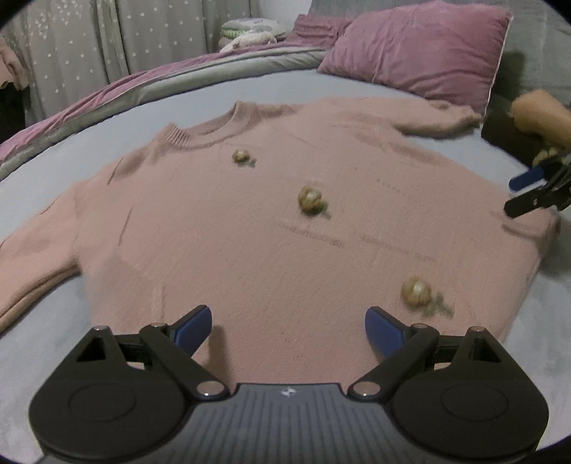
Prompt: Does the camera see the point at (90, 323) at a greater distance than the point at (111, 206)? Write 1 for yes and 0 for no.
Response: 0

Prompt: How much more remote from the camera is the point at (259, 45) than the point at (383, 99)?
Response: Approximately 43.9 cm.

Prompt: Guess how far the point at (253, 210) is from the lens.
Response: Approximately 24.4 cm.

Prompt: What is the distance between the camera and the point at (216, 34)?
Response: Approximately 174.4 cm.

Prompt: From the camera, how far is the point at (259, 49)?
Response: Approximately 85.1 cm.

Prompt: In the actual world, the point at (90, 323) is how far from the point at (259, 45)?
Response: Approximately 119.0 cm.

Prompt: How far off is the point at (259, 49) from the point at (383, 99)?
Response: Approximately 70.0 cm.

